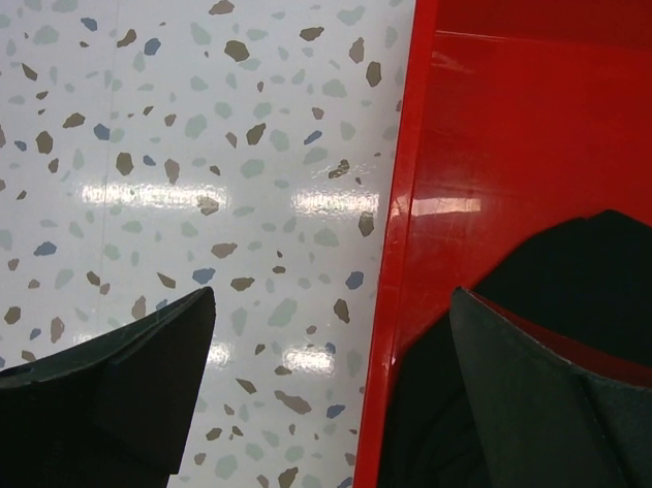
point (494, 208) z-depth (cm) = 30.9
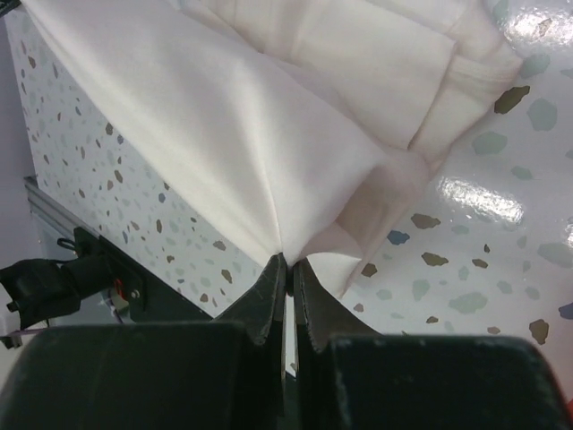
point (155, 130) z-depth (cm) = 15.5
